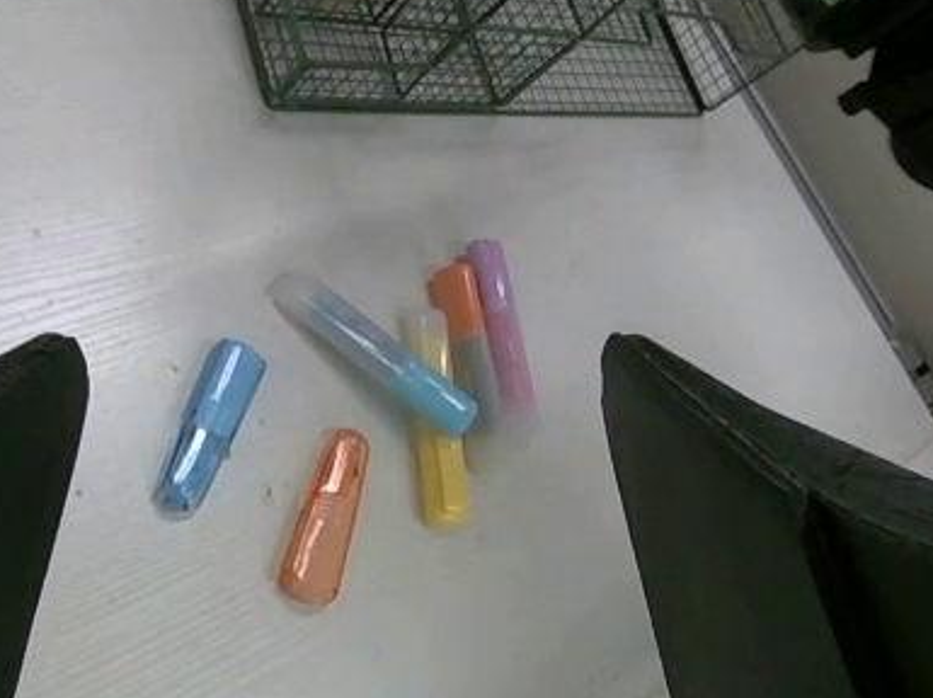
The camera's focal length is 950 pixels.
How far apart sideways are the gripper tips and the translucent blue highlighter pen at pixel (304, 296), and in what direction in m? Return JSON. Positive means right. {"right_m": -0.031}
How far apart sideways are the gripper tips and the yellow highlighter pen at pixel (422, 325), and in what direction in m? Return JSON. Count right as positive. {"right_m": 0.032}
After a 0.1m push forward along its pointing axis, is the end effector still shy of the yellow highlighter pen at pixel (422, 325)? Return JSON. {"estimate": true}
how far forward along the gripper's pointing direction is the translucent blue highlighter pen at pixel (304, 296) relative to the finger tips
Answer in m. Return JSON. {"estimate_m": 0.208}
